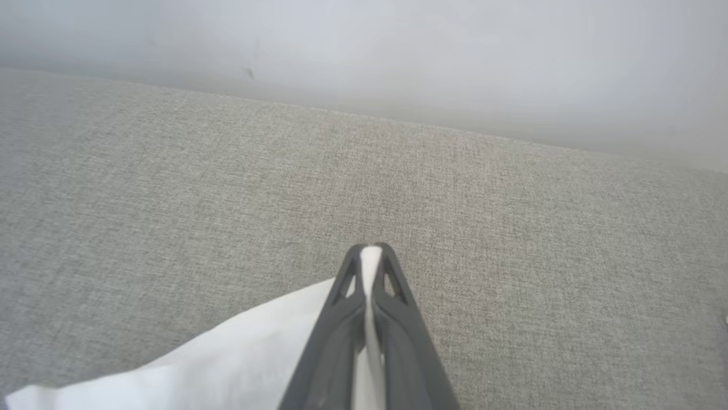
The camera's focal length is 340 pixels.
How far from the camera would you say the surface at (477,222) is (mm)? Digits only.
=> 127
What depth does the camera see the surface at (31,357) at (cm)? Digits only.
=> 10.3
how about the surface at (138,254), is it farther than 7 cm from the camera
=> Yes
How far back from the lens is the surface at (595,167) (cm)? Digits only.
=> 14.4
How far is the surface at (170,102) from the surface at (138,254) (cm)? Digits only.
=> 8.3
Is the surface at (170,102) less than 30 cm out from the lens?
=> Yes
